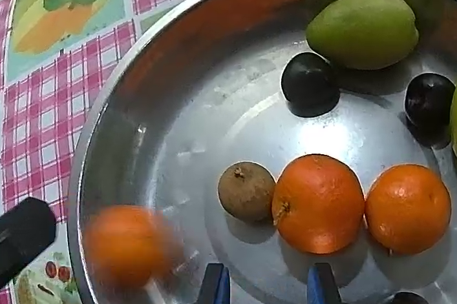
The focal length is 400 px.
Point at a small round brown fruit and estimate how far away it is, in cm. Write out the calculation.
Position in the image: (246, 182)
Edges: (241, 220), (249, 162)
Span in the image = √((249 - 241)² + (220 - 162)²) = 59 px
Real span ≈ 2.6 cm
Depth = focal length · real span / span in the image = 400 · 2.6 / 59 = 17.6 cm
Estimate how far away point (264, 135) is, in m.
0.205
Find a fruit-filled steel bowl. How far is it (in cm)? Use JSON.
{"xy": [192, 101], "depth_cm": 21.7}
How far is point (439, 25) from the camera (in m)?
0.181
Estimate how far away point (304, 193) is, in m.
0.154
